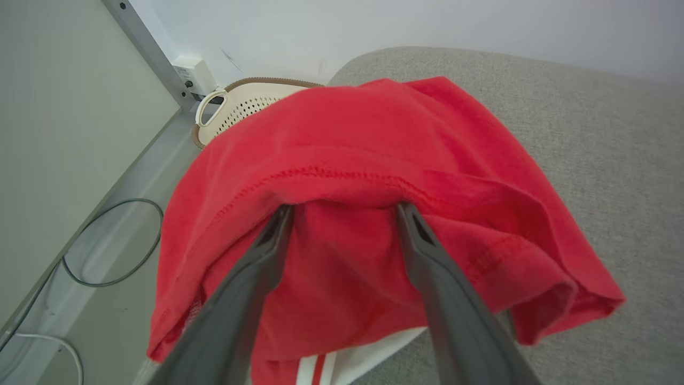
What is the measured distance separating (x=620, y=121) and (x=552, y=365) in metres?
0.165

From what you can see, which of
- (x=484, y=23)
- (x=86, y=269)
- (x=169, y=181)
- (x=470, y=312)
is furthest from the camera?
(x=169, y=181)

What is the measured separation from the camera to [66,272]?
45.8 centimetres

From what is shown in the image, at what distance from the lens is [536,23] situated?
12.37 inches

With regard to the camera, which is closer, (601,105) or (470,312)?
(470,312)

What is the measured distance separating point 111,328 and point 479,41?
0.721 meters

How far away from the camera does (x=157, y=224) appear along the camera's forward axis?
50.3 cm

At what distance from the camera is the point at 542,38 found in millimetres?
325

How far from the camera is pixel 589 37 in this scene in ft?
0.995

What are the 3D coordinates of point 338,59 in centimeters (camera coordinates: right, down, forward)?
(-0.3, -25.2, 44.0)

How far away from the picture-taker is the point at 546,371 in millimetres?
93

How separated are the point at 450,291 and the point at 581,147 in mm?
143

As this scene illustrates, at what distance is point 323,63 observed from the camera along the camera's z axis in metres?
0.454

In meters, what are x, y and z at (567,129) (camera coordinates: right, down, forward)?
(0.142, -0.047, 0.153)

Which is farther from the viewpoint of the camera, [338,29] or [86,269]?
[86,269]

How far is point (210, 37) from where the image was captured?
1.538ft
